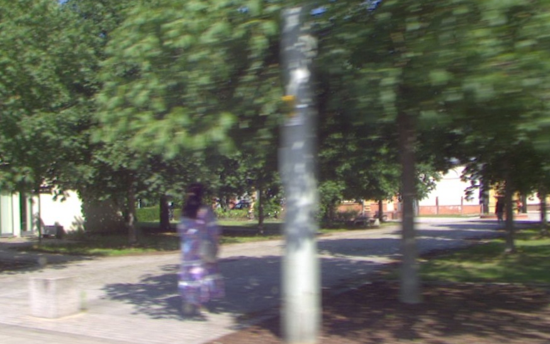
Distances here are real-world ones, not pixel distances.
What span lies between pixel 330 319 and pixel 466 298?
8.30 feet

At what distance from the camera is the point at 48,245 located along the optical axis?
2062 cm

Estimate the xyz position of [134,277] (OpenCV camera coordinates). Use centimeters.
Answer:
(-277, 199, 1185)

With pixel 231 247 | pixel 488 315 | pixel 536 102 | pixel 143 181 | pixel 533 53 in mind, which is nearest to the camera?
pixel 533 53

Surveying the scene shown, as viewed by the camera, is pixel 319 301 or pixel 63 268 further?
pixel 63 268

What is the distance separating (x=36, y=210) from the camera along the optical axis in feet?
85.1

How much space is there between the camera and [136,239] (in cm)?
2468

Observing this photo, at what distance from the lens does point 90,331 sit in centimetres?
696

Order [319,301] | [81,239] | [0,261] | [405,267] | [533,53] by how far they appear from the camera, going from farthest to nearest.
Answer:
[81,239] > [0,261] > [405,267] > [319,301] > [533,53]

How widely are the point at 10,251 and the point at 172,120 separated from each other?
1346cm

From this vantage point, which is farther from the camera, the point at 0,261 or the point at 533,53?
the point at 0,261

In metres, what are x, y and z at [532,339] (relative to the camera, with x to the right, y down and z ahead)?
(2.62, 1.65, 6.39)

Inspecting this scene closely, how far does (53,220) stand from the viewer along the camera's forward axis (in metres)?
26.7

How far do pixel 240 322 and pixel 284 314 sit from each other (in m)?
1.42

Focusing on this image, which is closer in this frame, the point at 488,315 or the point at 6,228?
the point at 488,315

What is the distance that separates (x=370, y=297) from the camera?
8.03 m

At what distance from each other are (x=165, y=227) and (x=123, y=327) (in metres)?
1.46

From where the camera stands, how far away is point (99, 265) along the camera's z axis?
14331 millimetres

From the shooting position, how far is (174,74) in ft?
19.9

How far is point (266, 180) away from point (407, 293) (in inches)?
146

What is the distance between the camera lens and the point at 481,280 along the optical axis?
10.8 meters

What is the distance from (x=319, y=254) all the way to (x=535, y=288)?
7542mm

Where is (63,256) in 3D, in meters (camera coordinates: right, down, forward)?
(-6.10, 2.33, 17.36)
